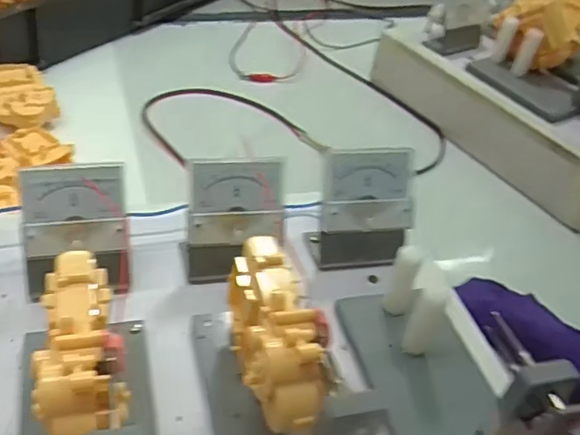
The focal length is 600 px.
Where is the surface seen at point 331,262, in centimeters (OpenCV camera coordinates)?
(2.8, 3.1, 41.8)

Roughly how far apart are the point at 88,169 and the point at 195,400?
151mm

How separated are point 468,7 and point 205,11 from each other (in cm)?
37.6

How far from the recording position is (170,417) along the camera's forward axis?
32.5 cm

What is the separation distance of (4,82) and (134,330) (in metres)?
0.380

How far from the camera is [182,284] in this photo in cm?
39.5

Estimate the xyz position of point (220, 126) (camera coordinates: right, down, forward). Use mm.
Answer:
(-76, -99, 640)

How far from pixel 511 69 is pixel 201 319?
1.552 feet

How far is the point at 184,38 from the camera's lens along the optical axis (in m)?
0.803

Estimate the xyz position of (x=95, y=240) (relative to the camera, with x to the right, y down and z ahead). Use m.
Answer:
(-0.120, 0.014, 0.358)

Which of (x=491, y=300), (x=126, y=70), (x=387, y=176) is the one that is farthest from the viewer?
(x=126, y=70)

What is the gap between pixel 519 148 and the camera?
603 mm

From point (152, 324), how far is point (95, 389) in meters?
0.121

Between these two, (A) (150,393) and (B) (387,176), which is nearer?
(A) (150,393)

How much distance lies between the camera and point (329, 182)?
40.3cm

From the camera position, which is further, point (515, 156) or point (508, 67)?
point (508, 67)

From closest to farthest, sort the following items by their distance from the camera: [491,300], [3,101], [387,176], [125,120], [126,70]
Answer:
[387,176] < [491,300] < [3,101] < [125,120] < [126,70]

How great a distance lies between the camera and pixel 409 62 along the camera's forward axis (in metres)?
0.690

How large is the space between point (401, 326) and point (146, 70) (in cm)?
48.8

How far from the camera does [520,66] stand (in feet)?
2.167

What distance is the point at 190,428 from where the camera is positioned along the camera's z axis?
32.2 cm

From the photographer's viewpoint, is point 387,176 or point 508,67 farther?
point 508,67

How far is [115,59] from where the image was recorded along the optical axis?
2.394 feet
